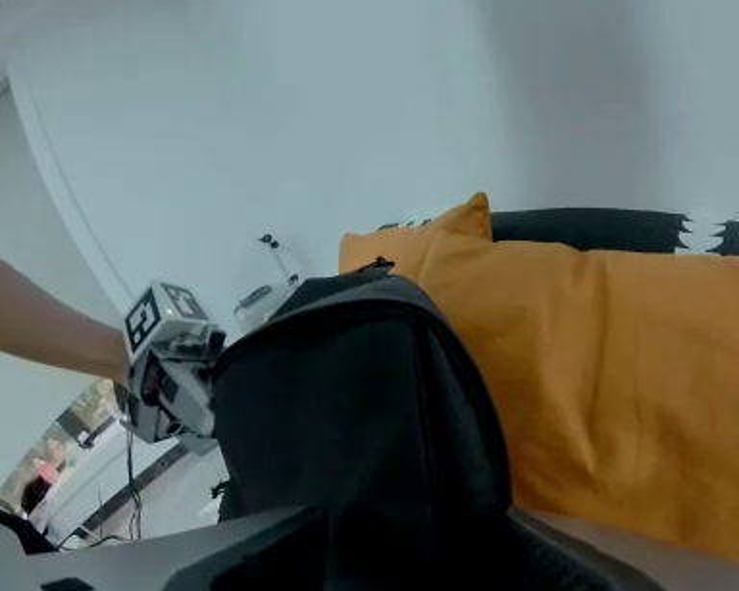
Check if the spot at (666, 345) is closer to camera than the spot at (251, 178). Yes
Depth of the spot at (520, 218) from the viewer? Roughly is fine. The camera is separated from the spot at (520, 218) by 43 cm.
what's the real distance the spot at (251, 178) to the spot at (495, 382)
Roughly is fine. Taking depth into account, the spot at (251, 178) and the spot at (495, 382) are 163 cm apart.
